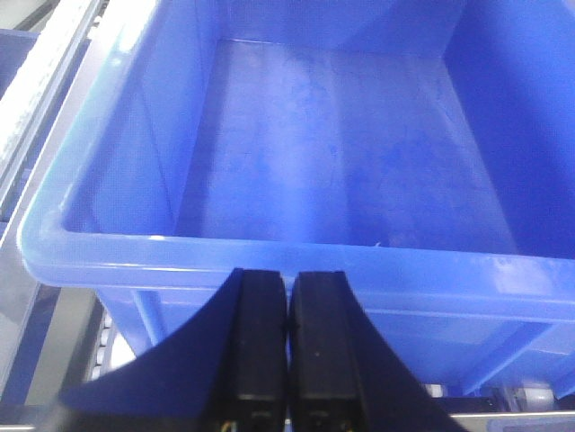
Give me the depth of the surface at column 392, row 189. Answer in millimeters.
About 439mm from the camera.
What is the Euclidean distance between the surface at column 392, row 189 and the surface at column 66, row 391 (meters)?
Close to 0.404m.
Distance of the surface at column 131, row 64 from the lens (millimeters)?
257mm or so.
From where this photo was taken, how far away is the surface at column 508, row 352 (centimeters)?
Close to 25.2cm.
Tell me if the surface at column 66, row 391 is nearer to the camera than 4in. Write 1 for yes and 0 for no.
1
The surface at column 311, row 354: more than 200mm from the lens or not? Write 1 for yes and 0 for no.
0
